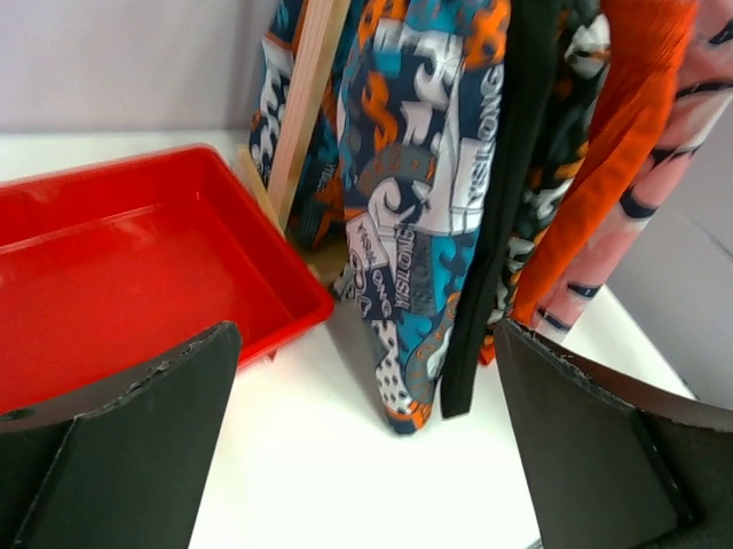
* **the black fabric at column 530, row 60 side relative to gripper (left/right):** right
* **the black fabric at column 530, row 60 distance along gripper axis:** 9 in
